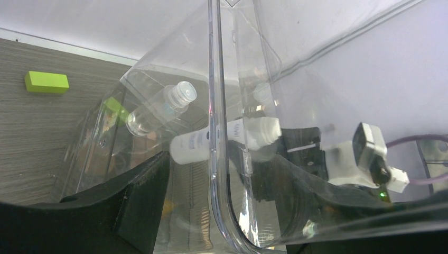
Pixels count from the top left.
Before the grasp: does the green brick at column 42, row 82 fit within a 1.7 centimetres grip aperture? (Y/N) N.
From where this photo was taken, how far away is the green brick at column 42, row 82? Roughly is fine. The distance from the camera to the green brick at column 42, row 82 is 35 centimetres.
